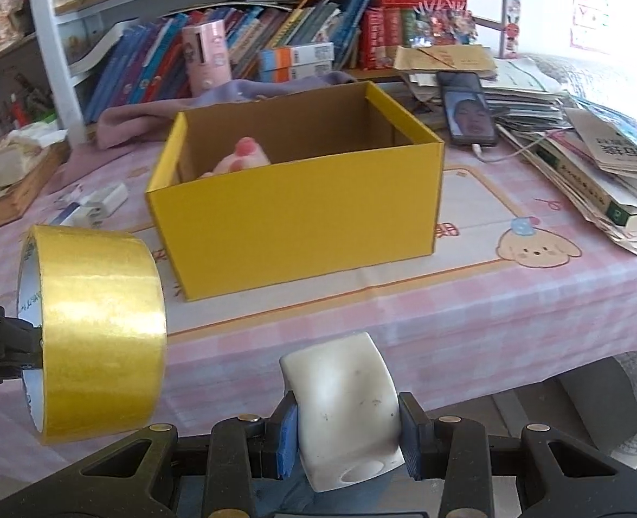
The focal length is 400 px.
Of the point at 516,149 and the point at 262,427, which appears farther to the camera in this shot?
the point at 516,149

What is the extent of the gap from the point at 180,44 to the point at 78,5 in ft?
0.799

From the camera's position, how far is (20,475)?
1.285ft

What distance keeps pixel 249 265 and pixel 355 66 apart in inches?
26.35

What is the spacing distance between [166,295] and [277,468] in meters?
0.318

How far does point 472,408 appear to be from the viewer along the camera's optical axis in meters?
0.993

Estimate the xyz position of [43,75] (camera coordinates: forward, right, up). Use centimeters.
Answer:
(80.2, -72.2, 50.2)

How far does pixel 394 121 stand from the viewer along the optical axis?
404 mm

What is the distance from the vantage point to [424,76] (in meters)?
0.627

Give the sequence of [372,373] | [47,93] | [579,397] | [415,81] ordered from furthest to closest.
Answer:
[579,397] → [47,93] → [415,81] → [372,373]

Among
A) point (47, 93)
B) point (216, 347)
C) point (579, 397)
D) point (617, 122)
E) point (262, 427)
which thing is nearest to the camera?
point (262, 427)

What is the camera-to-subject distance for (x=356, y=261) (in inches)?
14.59

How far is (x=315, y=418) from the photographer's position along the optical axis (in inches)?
4.65

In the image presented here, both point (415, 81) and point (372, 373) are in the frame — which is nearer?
point (372, 373)

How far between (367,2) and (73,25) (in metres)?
0.683

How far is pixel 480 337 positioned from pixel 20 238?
655mm

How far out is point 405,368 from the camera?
1.187 ft

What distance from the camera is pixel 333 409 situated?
0.119 m

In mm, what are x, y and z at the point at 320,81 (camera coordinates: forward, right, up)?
(726, -1, 339)

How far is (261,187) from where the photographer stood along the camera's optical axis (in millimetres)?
305

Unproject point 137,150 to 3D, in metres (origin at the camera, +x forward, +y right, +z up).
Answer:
(0.692, -0.339, 0.210)

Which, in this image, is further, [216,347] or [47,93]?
[47,93]

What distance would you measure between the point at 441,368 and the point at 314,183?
0.215m
